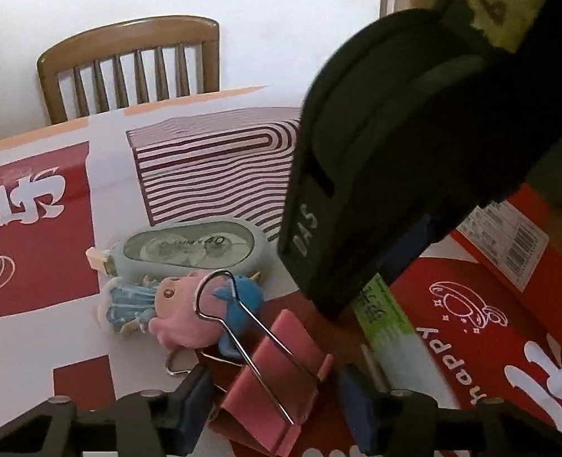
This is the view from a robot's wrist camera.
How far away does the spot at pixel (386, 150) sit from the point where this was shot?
around 6.6 cm
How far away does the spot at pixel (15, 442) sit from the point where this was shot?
around 6.6 cm
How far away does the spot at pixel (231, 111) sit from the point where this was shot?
around 40.4 cm
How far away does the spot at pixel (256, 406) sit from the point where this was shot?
around 13.5 cm
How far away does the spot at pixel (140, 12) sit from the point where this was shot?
around 89.3 cm
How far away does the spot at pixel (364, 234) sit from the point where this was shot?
around 8.9 cm
